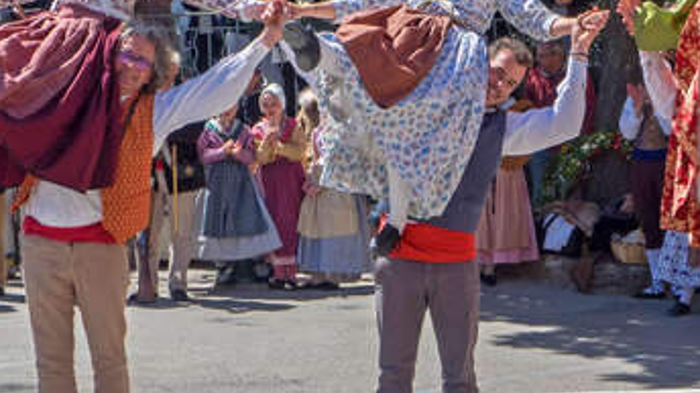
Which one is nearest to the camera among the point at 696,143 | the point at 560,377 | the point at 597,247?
the point at 696,143

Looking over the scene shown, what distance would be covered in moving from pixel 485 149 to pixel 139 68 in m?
1.41

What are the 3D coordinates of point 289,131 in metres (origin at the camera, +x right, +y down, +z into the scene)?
(-0.52, -0.57, 16.14)

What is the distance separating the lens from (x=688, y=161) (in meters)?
6.77

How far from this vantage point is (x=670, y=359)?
11588 millimetres

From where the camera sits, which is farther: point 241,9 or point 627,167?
point 627,167

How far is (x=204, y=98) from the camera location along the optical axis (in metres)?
7.51

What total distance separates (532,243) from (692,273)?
73.3 inches

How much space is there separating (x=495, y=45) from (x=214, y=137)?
8.64 m

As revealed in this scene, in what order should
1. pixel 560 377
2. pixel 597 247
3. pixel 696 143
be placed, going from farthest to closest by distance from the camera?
pixel 597 247
pixel 560 377
pixel 696 143

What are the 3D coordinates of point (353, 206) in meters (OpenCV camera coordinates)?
(0.03, 0.09, 15.84)

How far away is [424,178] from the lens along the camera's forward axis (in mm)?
7084

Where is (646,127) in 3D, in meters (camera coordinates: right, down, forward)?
(2.35, -0.55, 14.81)

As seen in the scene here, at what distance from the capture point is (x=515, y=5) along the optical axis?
7.41 meters

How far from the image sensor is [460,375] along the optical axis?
284 inches

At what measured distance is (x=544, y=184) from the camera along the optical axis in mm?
16506

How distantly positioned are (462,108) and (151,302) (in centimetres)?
792

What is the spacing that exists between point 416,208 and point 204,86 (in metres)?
1.04

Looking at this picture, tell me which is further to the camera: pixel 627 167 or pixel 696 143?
pixel 627 167

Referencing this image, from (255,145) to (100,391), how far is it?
8398 mm

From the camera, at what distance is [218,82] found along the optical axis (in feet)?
24.4

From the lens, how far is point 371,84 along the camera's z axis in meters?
7.09

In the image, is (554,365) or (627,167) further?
(627,167)
